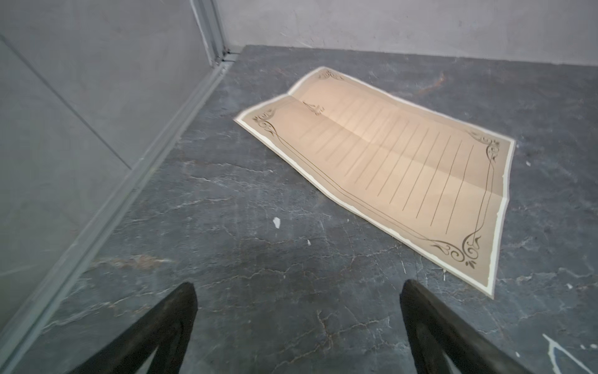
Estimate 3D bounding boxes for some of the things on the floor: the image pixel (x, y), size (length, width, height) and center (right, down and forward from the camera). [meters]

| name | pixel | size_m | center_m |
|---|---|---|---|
| beige lined paper sheet | [437, 183] | [0.256, 0.176, 0.029] | [0.089, -0.054, 0.229] |

